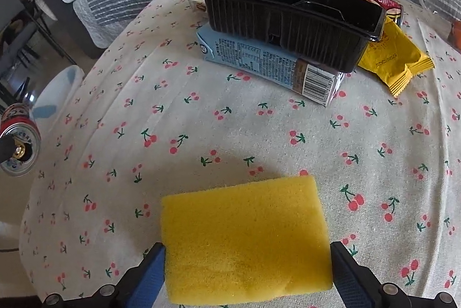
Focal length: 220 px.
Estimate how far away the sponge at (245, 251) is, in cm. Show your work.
Actual size ≈ 5.8 cm
Edge pixels: (236, 185), (253, 302)
Apparent size = sqrt((253 - 236)^2 + (302 - 185)^2) = 118 px
Depth = focal length * actual size / apparent size = 220 * 5.8 / 118 = 10.8 cm
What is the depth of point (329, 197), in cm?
13.2
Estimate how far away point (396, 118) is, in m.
0.14
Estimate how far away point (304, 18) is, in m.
0.08
